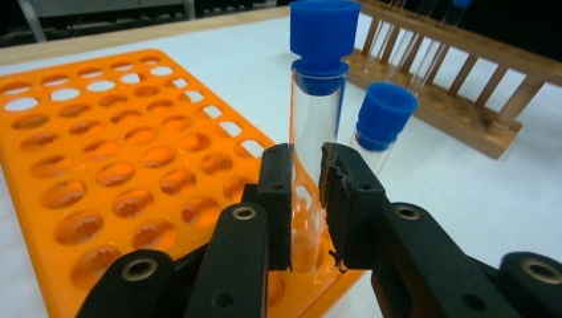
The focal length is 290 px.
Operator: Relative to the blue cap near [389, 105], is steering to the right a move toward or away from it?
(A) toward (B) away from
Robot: A
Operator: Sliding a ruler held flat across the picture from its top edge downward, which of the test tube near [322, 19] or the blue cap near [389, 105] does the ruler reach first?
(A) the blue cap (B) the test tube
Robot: B
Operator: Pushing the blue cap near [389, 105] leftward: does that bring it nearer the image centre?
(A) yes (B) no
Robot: A
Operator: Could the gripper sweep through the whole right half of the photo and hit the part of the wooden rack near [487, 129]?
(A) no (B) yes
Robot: B
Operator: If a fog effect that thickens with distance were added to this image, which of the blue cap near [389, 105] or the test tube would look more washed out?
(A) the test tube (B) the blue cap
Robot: B
